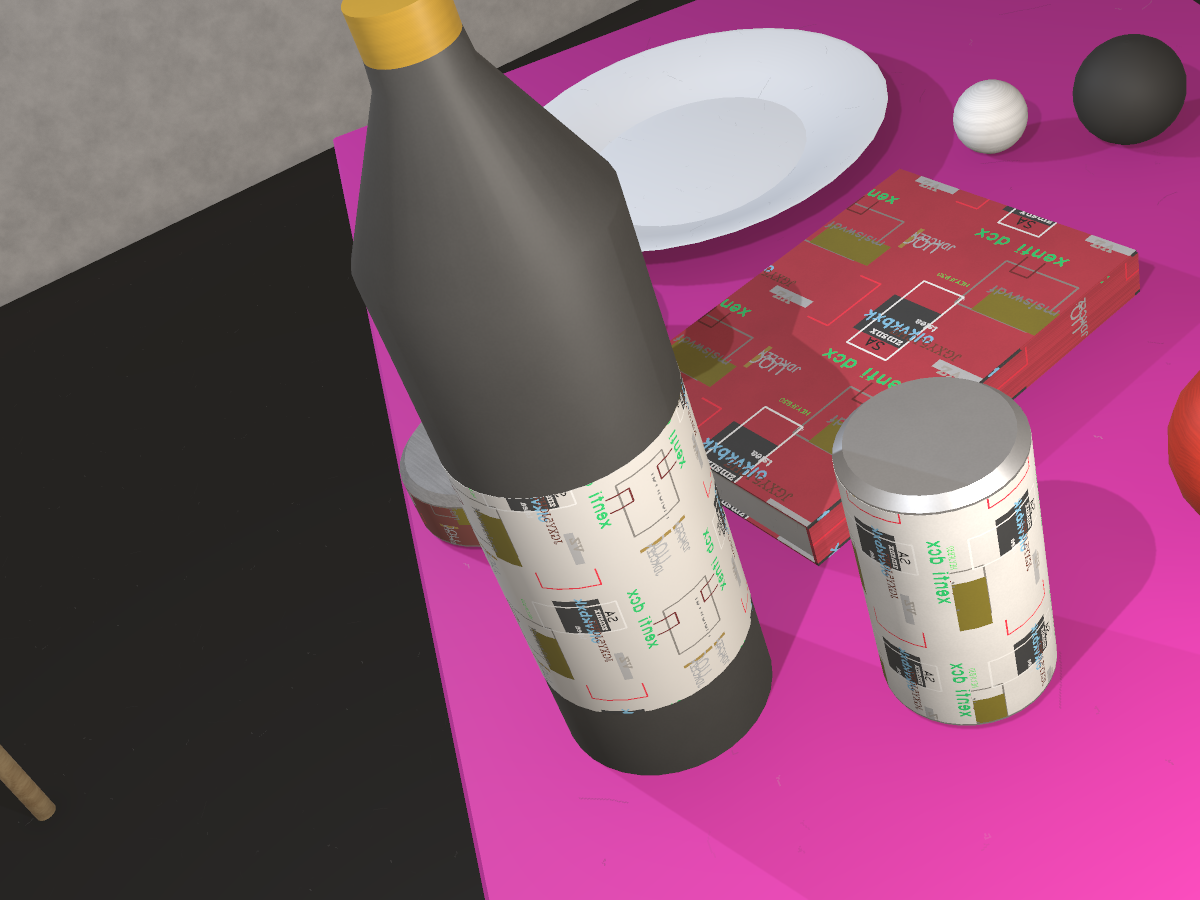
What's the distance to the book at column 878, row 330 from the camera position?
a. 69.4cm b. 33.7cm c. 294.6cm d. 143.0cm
a
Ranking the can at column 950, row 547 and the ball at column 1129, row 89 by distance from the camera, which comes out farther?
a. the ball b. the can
a
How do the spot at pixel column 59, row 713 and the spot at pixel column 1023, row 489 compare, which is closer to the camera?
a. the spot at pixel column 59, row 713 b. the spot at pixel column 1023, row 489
b
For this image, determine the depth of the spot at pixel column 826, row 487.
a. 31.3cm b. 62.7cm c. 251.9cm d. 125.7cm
b
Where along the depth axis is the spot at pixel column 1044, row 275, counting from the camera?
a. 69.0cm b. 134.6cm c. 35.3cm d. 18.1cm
a
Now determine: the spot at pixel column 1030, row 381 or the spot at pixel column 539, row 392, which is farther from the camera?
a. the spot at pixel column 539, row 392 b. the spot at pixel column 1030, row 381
b
